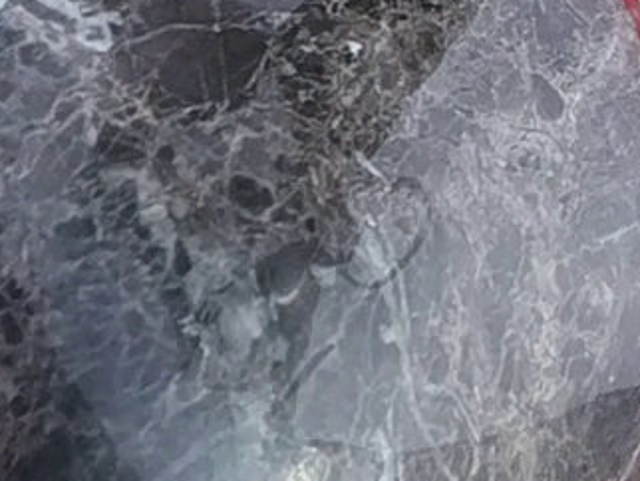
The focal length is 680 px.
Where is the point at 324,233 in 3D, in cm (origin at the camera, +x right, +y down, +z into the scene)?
(0.1, -0.2, 15.5)

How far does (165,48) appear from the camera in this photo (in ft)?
0.460

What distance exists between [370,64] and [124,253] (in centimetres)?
8.2

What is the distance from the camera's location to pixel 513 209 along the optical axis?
195 millimetres

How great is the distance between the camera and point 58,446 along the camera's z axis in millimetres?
115

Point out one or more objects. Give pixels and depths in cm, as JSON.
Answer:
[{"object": "glossy pane", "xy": [293, 360], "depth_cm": 14.6}]

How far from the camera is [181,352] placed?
132 mm

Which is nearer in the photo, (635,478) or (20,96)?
(20,96)

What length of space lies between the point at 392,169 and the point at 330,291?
1.44 inches

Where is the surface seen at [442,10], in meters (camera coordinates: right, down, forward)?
(0.036, -0.068, 0.192)

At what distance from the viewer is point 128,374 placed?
0.125 metres

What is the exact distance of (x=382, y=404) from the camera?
0.157 meters

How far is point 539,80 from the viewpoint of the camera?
21.3cm

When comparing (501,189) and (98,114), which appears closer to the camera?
(98,114)

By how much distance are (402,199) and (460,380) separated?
0.049 metres

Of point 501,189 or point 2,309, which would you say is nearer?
point 2,309

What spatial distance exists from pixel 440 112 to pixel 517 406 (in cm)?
8.4

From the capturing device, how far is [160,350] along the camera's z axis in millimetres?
129
